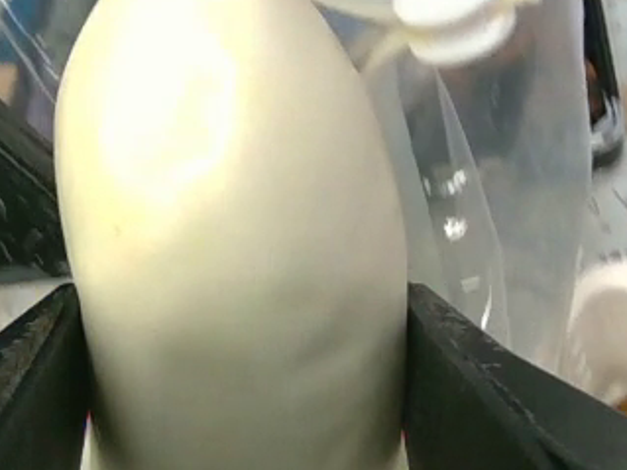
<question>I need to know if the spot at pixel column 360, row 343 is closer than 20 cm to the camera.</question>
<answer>Yes</answer>
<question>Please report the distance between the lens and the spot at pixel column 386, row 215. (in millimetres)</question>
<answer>123</answer>
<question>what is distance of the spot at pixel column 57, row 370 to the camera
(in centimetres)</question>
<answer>11.5</answer>
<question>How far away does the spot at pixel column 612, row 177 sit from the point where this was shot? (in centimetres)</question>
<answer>36.2</answer>
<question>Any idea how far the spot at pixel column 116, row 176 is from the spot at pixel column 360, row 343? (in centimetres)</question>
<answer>4.1</answer>
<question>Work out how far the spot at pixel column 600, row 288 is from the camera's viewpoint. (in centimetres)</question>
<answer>25.7</answer>
